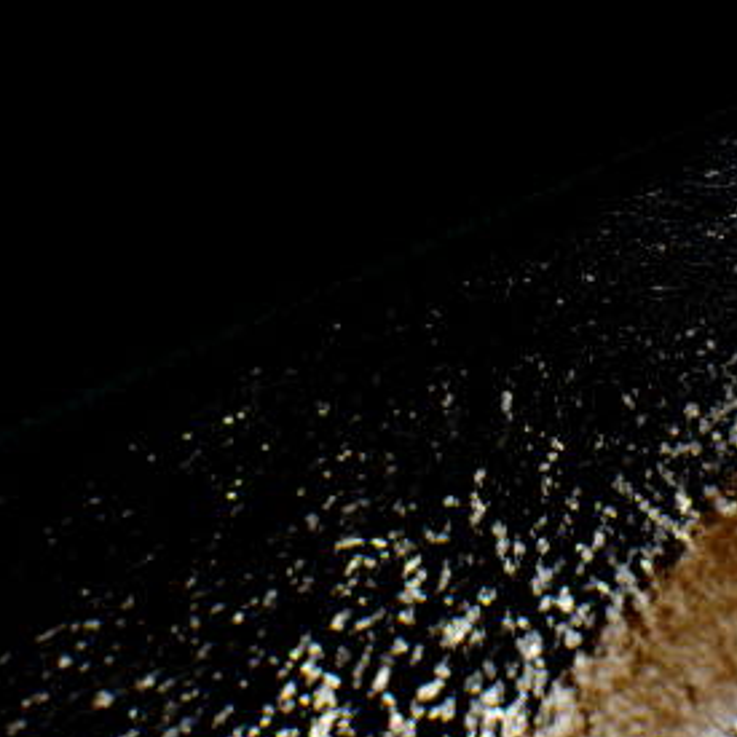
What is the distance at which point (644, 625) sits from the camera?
785 millimetres

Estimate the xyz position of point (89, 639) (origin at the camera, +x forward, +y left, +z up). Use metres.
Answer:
(0.89, 0.24, -0.23)

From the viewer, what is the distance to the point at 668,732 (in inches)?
27.4

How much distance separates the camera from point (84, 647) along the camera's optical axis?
0.88 metres

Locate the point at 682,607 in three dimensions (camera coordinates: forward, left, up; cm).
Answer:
(80, -29, -21)

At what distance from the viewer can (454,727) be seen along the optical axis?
738mm

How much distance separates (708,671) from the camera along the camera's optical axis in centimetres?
73

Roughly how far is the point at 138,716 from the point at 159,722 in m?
0.02

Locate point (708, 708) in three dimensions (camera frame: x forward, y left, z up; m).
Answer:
(0.71, -0.28, -0.27)

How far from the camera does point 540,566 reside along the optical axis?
0.87 m

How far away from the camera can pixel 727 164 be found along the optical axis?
1850 millimetres

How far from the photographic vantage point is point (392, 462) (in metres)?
1.05

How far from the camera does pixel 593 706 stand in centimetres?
73
